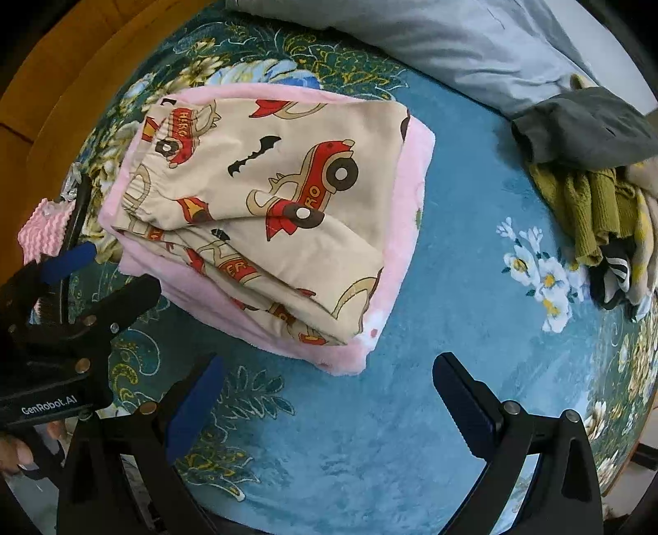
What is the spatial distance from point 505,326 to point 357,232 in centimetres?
22.7

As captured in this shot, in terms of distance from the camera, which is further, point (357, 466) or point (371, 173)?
point (357, 466)

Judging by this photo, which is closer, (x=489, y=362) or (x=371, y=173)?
(x=371, y=173)

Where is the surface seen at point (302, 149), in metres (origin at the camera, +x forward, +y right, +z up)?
(0.170, -0.019, 0.098)

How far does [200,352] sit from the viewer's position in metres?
0.230

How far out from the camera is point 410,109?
0.279m

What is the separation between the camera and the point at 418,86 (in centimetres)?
27.9

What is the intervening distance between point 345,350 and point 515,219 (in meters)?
0.269

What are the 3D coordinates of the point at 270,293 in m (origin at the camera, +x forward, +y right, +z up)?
(0.164, -0.038, -0.008)

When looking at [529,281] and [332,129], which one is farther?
[529,281]

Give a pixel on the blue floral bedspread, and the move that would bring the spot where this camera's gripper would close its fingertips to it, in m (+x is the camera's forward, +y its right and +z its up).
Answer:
(411, 411), offset (0.130, 0.096, -0.117)

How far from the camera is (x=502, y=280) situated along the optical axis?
0.831 ft

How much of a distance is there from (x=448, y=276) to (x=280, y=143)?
0.219 m

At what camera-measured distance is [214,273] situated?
175mm

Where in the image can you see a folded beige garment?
(267, 197)

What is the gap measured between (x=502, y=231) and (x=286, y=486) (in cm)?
42.7

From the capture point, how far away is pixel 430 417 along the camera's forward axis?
0.836 feet

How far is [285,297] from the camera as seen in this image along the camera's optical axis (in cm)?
16.2

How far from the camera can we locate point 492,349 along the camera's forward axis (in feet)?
0.821
